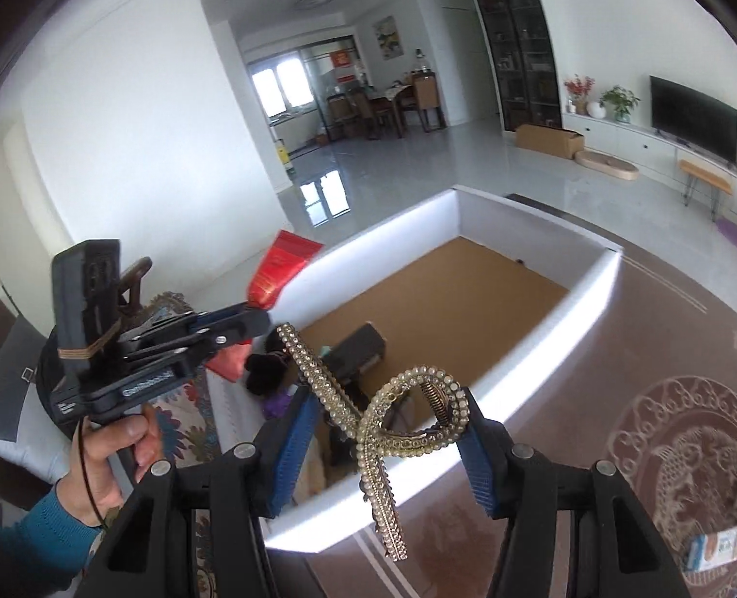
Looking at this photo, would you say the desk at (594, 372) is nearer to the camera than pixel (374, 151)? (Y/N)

Y

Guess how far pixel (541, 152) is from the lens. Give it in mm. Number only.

2230

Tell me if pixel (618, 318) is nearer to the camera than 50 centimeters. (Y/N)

Y

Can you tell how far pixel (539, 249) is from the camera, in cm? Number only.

37.2

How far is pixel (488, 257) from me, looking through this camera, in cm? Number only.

46.8

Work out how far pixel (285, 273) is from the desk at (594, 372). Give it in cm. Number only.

34.7

